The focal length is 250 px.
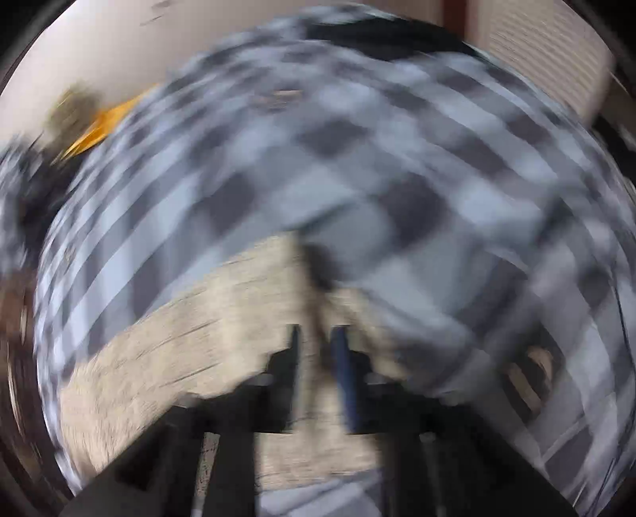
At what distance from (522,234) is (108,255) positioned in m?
0.561

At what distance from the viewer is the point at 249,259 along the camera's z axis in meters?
0.213

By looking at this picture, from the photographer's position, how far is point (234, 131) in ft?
0.994

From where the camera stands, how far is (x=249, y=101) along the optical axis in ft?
1.067

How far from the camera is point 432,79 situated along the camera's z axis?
266 millimetres

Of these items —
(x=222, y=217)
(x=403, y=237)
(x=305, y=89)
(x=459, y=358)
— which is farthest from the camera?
(x=305, y=89)

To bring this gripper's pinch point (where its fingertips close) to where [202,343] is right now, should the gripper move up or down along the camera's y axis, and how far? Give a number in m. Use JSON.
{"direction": "down", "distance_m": 0.028}

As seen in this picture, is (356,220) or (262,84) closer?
(356,220)

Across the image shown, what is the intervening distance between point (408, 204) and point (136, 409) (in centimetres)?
37.0

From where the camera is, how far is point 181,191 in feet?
0.936

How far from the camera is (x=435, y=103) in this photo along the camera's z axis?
24.7 cm

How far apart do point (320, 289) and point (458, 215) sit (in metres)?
0.143

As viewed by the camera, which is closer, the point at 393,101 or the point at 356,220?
the point at 356,220

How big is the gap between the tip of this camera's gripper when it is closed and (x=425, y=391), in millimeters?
101

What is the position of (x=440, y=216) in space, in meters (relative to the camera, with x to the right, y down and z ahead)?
(0.110, -0.050, 0.198)

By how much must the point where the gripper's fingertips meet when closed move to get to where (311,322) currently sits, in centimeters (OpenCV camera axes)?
(-0.7, 0.2, 5.3)

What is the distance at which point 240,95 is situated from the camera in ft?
1.124

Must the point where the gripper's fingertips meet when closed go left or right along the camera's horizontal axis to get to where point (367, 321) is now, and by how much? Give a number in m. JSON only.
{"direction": "right", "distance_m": 0.037}

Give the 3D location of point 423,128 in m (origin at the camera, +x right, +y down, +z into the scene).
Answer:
(0.124, -0.169, 0.233)

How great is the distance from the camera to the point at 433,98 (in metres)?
0.252

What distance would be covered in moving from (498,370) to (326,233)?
0.628 ft

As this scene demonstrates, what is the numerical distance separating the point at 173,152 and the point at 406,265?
40.5 cm

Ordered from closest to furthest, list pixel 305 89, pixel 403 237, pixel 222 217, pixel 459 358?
pixel 459 358
pixel 403 237
pixel 222 217
pixel 305 89

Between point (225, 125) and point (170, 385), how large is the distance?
36.6cm

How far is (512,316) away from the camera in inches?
6.17

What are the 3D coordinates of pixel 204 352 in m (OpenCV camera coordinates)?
(-0.102, 0.071, 0.193)
